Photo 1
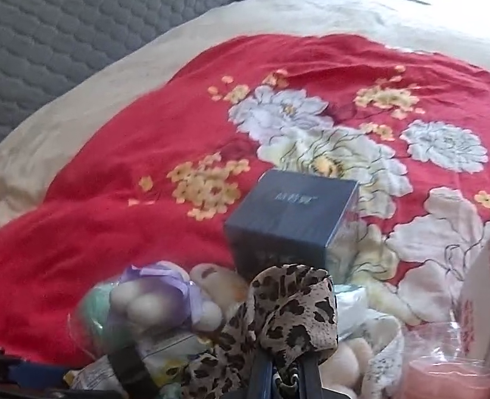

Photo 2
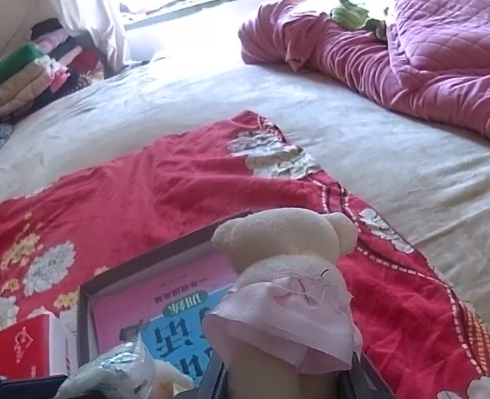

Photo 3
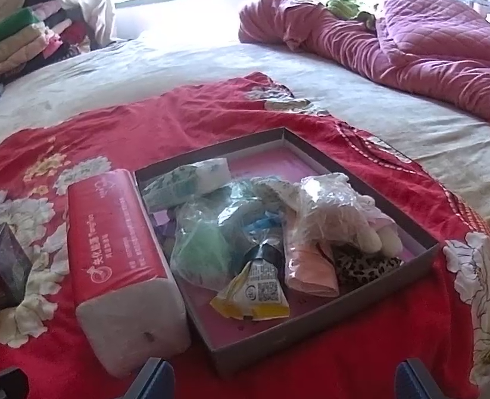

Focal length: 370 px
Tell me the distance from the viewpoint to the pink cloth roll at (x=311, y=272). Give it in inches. Approx. 10.9 inches
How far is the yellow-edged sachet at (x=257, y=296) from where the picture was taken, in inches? Approx. 10.8 inches
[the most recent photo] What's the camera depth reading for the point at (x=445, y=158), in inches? Approx. 19.5 inches
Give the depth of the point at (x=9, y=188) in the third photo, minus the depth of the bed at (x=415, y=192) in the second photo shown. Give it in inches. 5.7 inches
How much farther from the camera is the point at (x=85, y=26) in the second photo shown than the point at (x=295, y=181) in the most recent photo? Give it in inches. 72.9 inches
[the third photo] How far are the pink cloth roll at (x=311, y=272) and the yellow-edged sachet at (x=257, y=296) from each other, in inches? Approx. 1.8 inches
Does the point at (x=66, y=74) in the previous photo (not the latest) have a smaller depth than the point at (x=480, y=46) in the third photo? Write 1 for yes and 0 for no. 0
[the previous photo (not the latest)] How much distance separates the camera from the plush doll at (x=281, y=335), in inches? Approx. 3.8 inches
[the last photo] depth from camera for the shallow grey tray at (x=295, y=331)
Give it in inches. Approx. 10.2 inches
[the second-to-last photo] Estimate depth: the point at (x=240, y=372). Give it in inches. Approx. 3.9 inches
